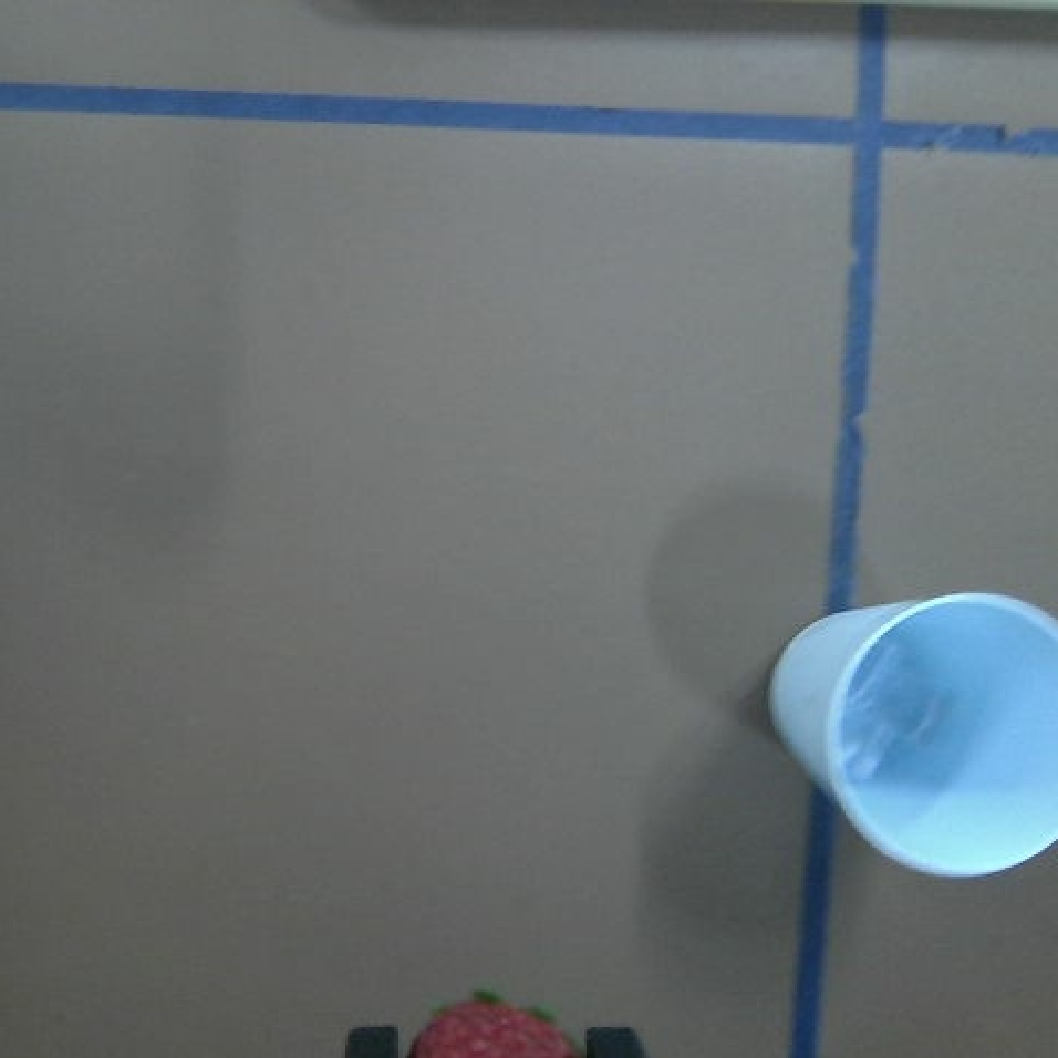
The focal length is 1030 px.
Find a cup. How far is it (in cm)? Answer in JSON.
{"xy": [948, 718], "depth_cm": 34.4}
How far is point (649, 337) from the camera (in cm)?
36.8
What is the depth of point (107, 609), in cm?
36.9
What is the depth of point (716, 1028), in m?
0.364
